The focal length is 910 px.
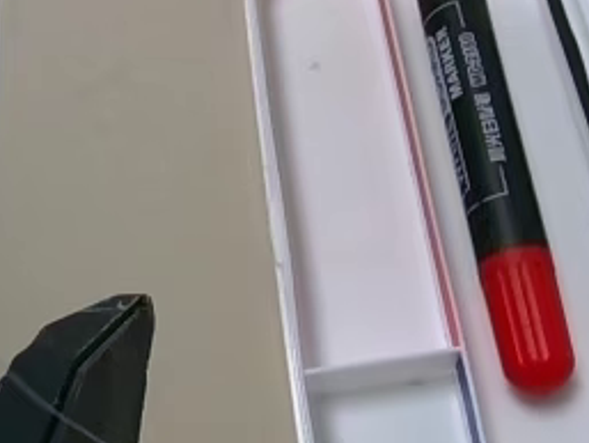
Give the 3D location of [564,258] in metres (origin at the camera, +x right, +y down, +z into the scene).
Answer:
(0.065, 0.009, 0.214)

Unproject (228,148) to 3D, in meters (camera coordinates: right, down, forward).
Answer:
(-0.018, -0.019, 0.246)

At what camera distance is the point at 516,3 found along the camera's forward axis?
0.253 m

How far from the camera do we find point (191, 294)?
0.225 meters

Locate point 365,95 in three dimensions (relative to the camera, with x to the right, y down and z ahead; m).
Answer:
(0.019, -0.034, 0.247)

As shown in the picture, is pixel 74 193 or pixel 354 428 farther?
pixel 74 193

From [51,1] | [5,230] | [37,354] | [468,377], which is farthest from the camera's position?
[51,1]

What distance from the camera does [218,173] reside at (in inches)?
9.54

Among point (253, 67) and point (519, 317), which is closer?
point (519, 317)

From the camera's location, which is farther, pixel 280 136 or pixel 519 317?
pixel 280 136

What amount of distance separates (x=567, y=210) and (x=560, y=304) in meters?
0.028

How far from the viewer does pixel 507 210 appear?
0.690 feet

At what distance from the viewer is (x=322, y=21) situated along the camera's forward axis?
0.261 metres

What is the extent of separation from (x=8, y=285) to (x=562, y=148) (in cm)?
14.5

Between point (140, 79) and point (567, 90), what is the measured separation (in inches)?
4.62

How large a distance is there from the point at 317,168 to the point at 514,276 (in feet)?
0.200

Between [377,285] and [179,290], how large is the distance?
4.9 centimetres

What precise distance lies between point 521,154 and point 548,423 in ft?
0.214

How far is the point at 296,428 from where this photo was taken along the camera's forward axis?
0.205 meters

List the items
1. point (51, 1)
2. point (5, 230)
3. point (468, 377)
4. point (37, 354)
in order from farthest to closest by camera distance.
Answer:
point (51, 1), point (5, 230), point (468, 377), point (37, 354)

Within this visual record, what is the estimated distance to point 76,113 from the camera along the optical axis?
255 mm

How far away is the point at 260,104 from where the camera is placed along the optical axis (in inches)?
9.54

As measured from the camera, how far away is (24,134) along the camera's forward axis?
25.3 centimetres
